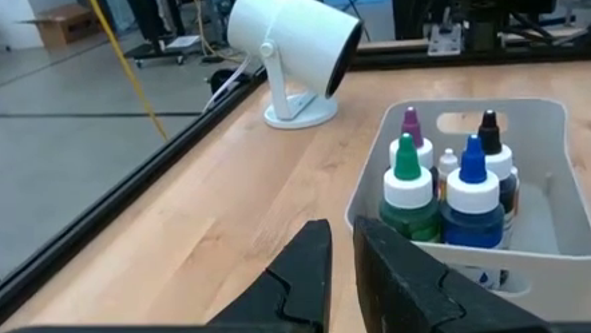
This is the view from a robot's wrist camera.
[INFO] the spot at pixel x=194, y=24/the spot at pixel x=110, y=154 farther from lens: The spot at pixel x=194, y=24.
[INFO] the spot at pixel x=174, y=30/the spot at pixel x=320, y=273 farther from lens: The spot at pixel x=174, y=30.
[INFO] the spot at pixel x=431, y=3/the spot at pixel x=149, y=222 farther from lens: The spot at pixel x=431, y=3.
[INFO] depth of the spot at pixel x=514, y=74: 63.2 cm.
